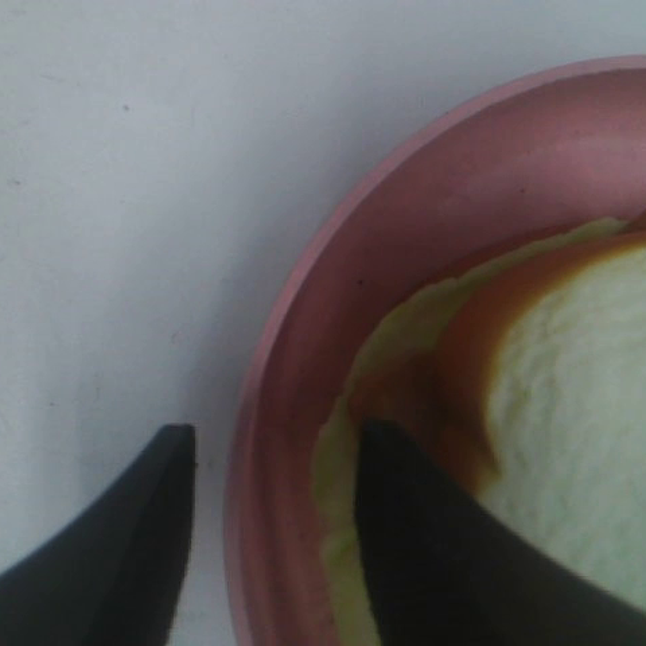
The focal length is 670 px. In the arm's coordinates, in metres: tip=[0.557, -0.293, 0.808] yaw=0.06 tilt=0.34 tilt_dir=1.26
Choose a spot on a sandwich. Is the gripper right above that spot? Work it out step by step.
Sandwich: at (599, 403)
Spot straight below the gripper: (256, 431)
Offset right in the picture ≈ 0.067 m
Offset up in the picture ≈ 0.010 m
Picture right, in the arm's axes = (cos(yaw), sin(yaw)) = (cos(0.06), sin(0.06)) = (0.998, 0.060)
Picture up, in the arm's axes = (-sin(yaw), cos(yaw)) = (-0.060, 0.998)
Move = offset right × picture right + offset up × picture up = 0.067 × (0.998, 0.060) + 0.010 × (-0.060, 0.998) = (0.066, 0.014) m
Target = tip + move = (0.557, -0.293) + (0.066, 0.014) = (0.623, -0.279) m
Distance to move = √(0.066² + 0.014²) = 0.067 m
Lined up (within 0.02 m)? 0.067 ≥ 0.02, so no
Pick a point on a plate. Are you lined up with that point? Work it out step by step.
Plate: at (288, 337)
Spot straight below the gripper: (256, 431)
Offset right in the picture ≈ 0.008 m
Offset up in the picture ≈ 0.021 m
Picture right, in the arm's axes = (cos(yaw), sin(yaw)) = (cos(0.06), sin(0.06)) = (0.998, 0.060)
Picture up, in the arm's axes = (-sin(yaw), cos(yaw)) = (-0.060, 0.998)
Move = offset right × picture right + offset up × picture up = 0.008 × (0.998, 0.060) + 0.021 × (-0.060, 0.998) = (0.007, 0.021) m
Target = tip + move = (0.557, -0.293) + (0.007, 0.021) = (0.564, -0.272) m
Distance to move = √(0.007² + 0.021²) = 0.022 m
Lined up (within 0.02 m)? 0.022 ≥ 0.02, so no
